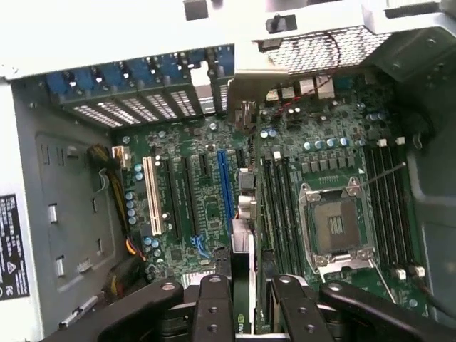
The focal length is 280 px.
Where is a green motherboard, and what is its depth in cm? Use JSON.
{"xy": [315, 144], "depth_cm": 30.9}
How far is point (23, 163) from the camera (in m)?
0.179
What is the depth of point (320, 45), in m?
0.226
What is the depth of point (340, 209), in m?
0.313
